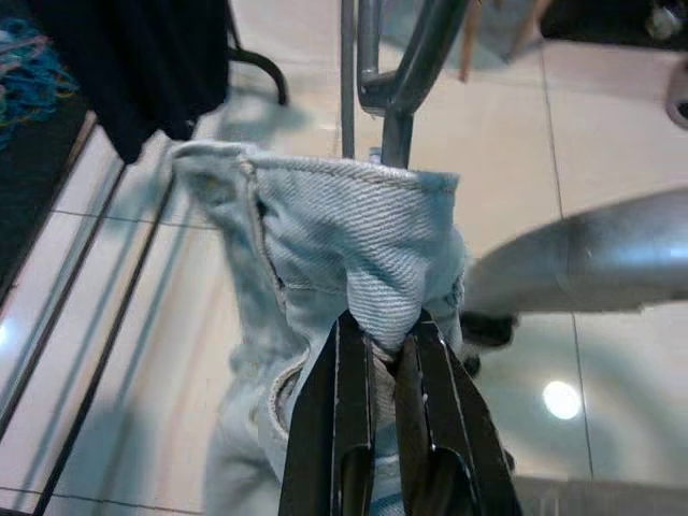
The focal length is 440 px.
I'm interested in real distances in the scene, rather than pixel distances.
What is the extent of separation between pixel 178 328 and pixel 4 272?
14.08 inches

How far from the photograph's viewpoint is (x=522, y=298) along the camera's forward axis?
1.457 ft

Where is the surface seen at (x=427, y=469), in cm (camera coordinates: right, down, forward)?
(1.3, 3.3, 6.7)

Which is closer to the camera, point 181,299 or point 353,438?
point 353,438

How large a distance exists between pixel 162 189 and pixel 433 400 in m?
1.006

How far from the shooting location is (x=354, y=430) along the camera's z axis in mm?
68

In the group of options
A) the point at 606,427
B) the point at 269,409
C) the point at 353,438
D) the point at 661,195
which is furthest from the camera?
the point at 606,427

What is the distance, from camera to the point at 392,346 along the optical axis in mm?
84

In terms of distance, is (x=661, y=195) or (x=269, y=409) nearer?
(x=269, y=409)

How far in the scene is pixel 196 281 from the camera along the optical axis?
89.7 cm

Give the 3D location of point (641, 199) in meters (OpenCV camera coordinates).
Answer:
(0.244, -0.049, 0.351)

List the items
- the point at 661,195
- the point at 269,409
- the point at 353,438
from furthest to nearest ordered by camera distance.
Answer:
the point at 661,195 → the point at 269,409 → the point at 353,438

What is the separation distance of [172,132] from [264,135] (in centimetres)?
31.2

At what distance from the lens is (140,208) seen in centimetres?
94.3

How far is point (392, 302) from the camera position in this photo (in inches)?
3.26

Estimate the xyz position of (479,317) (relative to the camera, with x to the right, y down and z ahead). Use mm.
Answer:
(163, 71, 522)

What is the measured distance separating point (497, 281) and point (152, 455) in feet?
2.225

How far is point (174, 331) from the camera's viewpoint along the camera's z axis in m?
0.853

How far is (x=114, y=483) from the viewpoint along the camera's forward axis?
2.452 feet

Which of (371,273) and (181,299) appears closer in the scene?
(371,273)

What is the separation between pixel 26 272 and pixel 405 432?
101.1cm

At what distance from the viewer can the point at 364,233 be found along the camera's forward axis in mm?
80
